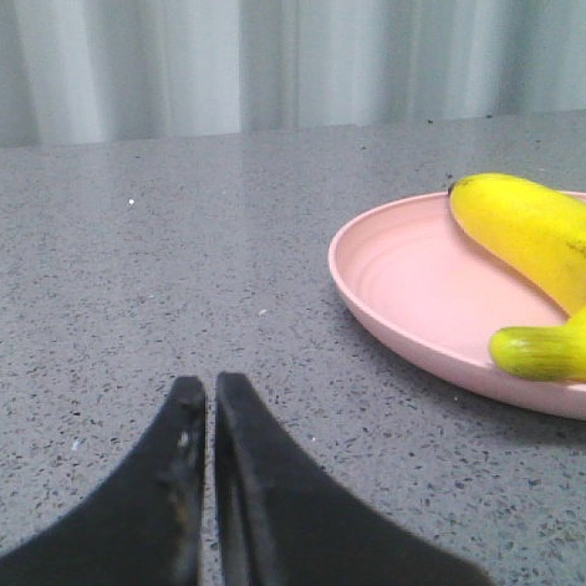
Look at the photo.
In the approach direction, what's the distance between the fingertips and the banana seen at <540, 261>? 0.168m
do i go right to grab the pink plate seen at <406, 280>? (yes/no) yes
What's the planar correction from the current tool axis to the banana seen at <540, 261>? 0.156m to the right; 0.022m down
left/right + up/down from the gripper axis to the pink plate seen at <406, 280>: 0.108m to the right; 0.045m down
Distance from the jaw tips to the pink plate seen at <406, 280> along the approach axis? 0.203m
